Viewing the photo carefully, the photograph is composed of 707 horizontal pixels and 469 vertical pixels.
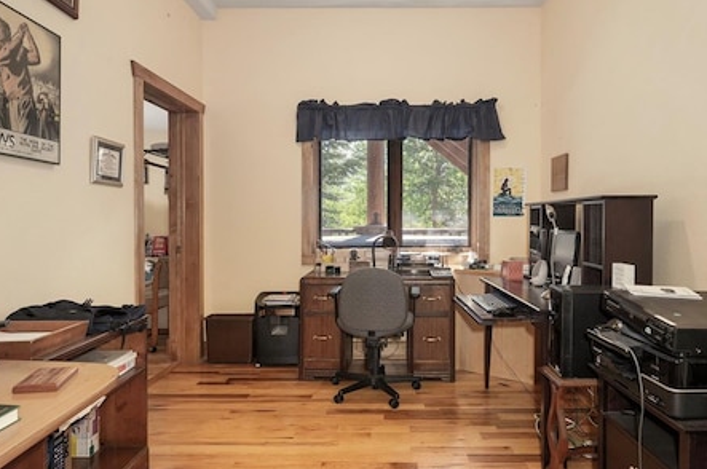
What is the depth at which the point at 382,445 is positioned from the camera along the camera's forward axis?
2559 mm

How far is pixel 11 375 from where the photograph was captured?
1566 millimetres

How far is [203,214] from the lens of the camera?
13.5 ft

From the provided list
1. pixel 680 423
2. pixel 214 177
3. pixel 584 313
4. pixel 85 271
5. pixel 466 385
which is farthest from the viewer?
pixel 214 177

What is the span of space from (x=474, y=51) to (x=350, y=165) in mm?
1572

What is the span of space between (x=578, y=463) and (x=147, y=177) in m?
5.19

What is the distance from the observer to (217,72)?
406 cm

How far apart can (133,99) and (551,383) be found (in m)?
3.09

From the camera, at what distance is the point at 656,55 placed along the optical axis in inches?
76.7

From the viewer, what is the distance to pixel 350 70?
387 cm

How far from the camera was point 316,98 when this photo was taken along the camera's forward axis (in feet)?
12.9

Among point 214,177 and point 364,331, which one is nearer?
point 364,331

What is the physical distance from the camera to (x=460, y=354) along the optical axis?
3.71 m

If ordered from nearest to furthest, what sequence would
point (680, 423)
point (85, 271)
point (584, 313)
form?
1. point (680, 423)
2. point (584, 313)
3. point (85, 271)

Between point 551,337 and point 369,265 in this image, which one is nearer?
point 551,337

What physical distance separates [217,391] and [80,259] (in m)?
1.46

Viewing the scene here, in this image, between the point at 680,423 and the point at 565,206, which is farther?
the point at 565,206

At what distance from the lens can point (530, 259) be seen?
3155 millimetres

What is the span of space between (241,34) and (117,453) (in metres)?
3.37

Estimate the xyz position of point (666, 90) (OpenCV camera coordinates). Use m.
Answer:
(1.59, -0.73, 1.89)

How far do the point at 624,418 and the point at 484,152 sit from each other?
2.58 m

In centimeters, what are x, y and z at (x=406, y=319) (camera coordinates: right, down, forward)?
(40, 61, 307)

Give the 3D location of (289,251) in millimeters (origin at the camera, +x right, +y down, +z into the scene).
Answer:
(-564, 144, 4082)
